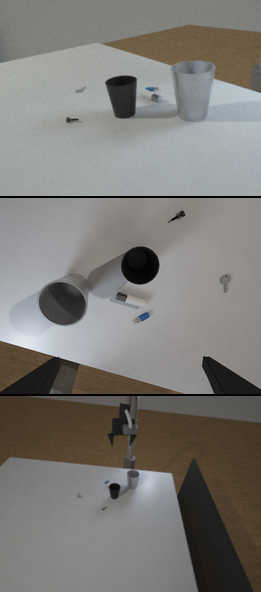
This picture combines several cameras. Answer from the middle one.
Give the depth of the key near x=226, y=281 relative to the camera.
455mm
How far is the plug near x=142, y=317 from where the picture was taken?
470mm
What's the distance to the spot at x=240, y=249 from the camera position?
436mm
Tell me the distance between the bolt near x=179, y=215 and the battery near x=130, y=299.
198mm
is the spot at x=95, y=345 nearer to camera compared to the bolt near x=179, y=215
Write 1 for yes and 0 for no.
0
